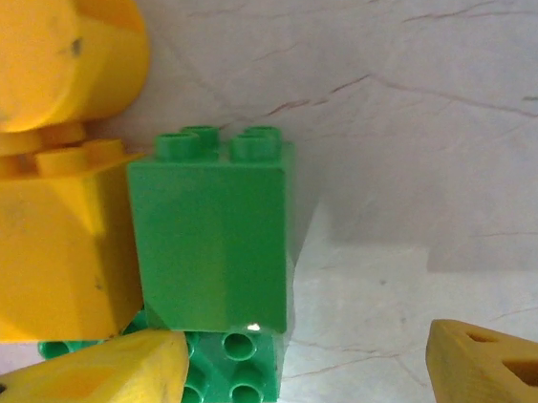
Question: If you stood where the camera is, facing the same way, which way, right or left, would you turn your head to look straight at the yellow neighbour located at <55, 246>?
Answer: left

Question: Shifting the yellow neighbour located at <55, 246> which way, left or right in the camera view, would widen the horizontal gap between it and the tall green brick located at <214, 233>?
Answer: left

